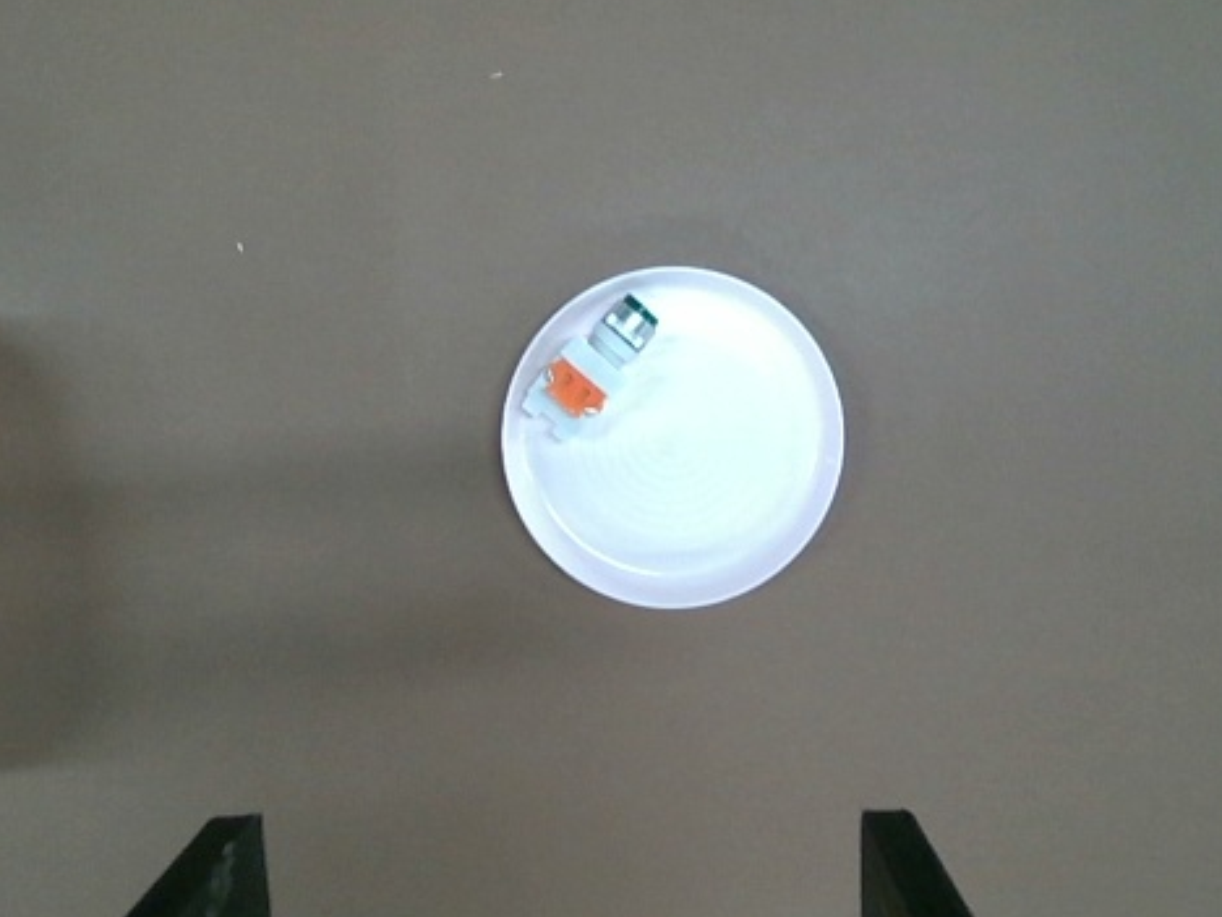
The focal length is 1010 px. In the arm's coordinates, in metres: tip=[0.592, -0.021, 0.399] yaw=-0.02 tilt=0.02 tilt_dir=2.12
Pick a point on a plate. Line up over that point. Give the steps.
Plate: pixel (695, 484)
Where the gripper would land: (611, 499)
Error right in the image ~ 0.047 m
Error up in the image ~ 0.008 m
Image right, in the arm's axes = (cos(yaw), sin(yaw)) = (cos(-0.02), sin(-0.02)) = (1.000, -0.020)
Image up, in the arm's axes = (-sin(yaw), cos(yaw)) = (0.020, 1.000)
Move = error right * image right + error up * image up = 0.047 * (1.000, -0.020) + 0.008 * (0.020, 1.000) = (0.047, 0.007) m
Target = tip + move = (0.592, -0.021) + (0.047, 0.007) = (0.639, -0.014) m
Length of the move = sqrt(0.047**2 + 0.007**2) = 0.048 m
Lined up to begin with (within 0.02 m)? 0.048 >= 0.02, so no
